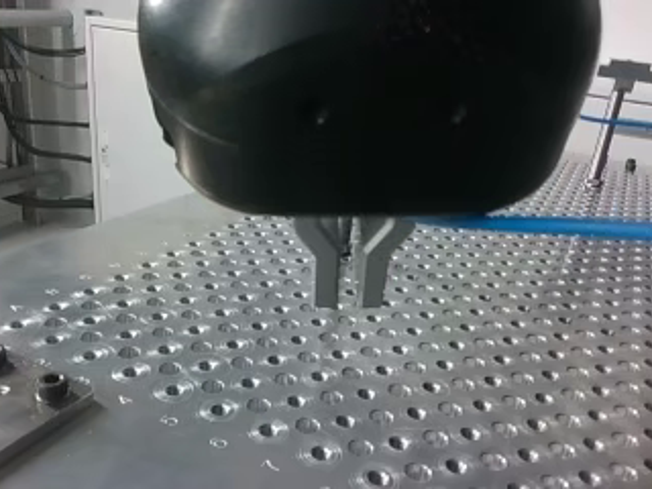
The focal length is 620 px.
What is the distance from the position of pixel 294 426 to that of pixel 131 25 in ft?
5.016

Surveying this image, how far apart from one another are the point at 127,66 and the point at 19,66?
1.845ft

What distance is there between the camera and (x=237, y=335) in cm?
26.5

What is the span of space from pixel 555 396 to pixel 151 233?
234mm

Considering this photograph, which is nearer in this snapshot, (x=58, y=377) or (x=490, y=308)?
(x=58, y=377)

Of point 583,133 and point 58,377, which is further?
point 583,133

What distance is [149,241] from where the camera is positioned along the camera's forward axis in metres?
0.350

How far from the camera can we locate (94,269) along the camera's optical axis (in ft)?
1.010

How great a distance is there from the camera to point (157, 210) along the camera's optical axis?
0.398 meters

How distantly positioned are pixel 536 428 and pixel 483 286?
4.83 inches

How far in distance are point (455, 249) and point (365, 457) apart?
0.215 meters

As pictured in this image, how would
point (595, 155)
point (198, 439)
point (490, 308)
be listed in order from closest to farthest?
point (198, 439) < point (490, 308) < point (595, 155)

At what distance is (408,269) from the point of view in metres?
0.356

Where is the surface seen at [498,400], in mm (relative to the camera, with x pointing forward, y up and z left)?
(242, -61, -67)

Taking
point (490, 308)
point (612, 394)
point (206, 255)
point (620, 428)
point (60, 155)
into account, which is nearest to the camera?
point (620, 428)

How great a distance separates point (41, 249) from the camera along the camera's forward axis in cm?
32.3

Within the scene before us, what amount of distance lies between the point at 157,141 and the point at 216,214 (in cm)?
126.6

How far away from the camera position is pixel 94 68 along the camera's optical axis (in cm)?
161.1

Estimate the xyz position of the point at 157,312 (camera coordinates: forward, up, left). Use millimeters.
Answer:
(274, -31, 75)

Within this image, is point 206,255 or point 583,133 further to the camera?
point 583,133

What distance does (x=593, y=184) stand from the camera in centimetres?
59.6

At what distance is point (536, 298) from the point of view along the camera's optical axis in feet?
1.105

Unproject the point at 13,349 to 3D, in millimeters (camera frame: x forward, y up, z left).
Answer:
(234, -41, 121)
